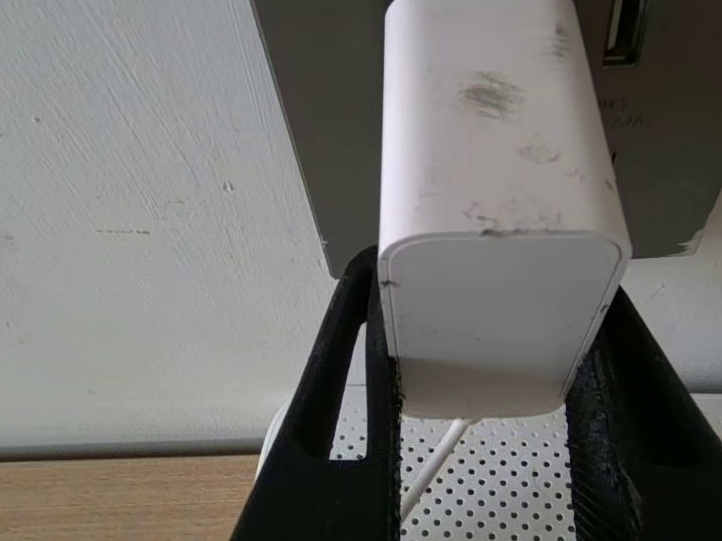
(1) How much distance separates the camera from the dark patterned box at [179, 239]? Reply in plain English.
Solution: This image doesn't seem to have a dark patterned box in it.
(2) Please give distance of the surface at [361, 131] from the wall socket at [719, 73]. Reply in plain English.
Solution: The surface at [361, 131] and the wall socket at [719, 73] sit about 62 mm from each other.
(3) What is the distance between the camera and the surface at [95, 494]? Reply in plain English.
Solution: The z-distance from the camera to the surface at [95, 494] is 238 mm.
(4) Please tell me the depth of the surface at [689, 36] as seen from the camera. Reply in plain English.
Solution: The surface at [689, 36] has a depth from the camera of 100 mm.
